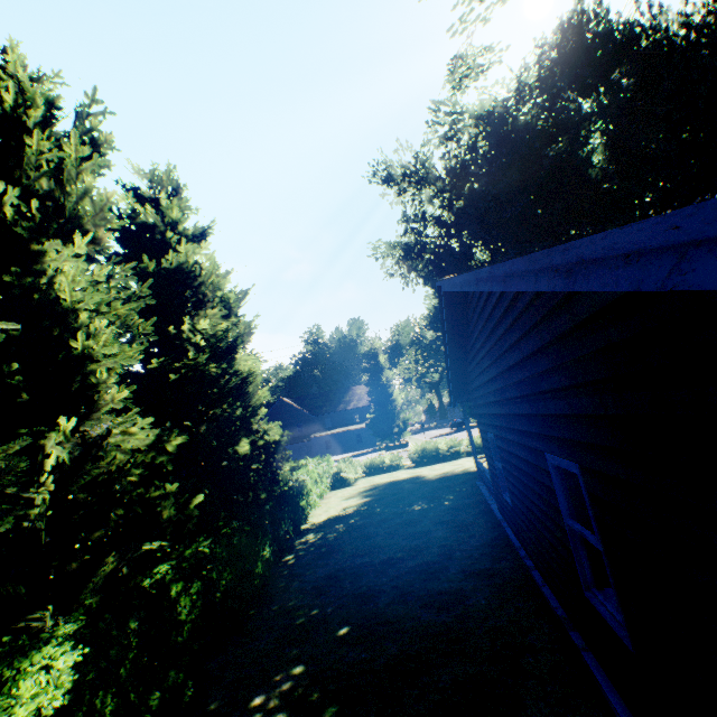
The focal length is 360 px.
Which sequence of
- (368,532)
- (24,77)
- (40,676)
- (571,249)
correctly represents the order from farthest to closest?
(368,532) > (24,77) > (40,676) > (571,249)

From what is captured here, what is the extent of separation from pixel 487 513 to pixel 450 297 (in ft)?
25.3

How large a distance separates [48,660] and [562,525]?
5.62 m

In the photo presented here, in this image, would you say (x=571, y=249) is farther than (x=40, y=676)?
No

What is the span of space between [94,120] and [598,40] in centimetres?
2014

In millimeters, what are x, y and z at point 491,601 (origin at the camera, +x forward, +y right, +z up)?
(6352, 2352, -4297)

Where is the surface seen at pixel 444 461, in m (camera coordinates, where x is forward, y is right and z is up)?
(25.34, 6.06, -7.25)

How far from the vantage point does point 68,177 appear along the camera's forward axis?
660cm

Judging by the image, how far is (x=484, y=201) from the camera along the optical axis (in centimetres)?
2247

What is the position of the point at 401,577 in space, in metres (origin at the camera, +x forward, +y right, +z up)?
(8.01, 0.96, -4.89)

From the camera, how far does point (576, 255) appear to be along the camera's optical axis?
1244mm

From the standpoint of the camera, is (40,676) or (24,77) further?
(24,77)

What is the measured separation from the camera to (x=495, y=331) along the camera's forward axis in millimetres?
5570

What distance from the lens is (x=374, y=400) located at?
5328 centimetres

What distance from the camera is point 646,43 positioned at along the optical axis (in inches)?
599

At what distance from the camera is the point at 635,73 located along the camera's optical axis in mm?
15500

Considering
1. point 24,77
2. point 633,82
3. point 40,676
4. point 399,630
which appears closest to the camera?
point 40,676

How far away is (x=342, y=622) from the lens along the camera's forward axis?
6621 millimetres

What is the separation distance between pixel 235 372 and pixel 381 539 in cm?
736

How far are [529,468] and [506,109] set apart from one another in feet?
72.0

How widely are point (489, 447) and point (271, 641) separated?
651 centimetres

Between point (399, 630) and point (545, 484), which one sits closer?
point (545, 484)

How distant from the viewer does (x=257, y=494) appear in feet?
37.9
